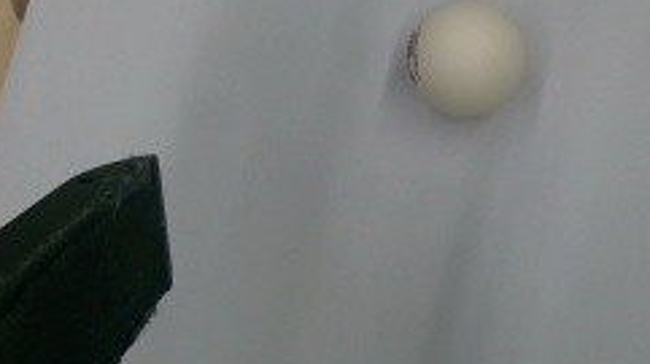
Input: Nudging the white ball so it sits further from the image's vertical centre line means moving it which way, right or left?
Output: Right
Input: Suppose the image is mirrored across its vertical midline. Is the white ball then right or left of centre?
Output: Left
